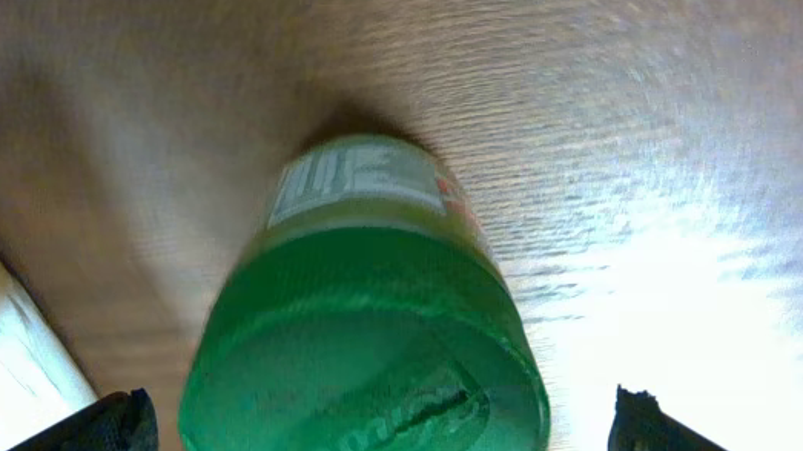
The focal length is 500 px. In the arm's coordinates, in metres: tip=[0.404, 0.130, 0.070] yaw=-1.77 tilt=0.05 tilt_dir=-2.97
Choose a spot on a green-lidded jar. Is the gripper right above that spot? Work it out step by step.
Green-lidded jar: pixel (364, 413)
Spot straight below the gripper: (367, 424)
Gap right in the image ≈ -0.001 m
Gap up in the image ≈ 0.009 m
Image right, in the arm's axes = (cos(yaw), sin(yaw)) = (cos(-1.77), sin(-1.77)) = (-0.198, -0.980)
Image up, in the arm's axes = (-sin(yaw), cos(yaw)) = (0.980, -0.198)
Move = gap right × image right + gap up × image up = -0.001 × (-0.198, -0.980) + 0.009 × (0.980, -0.198) = (0.009, -0.001) m
Goal = tip + move = (0.404, 0.130) + (0.009, -0.001) = (0.413, 0.129) m
Length of the move = √(0.009² + (-0.001)²) = 0.009 m
Lined up (within 0.02 m)? 0.009 < 0.02, so yes
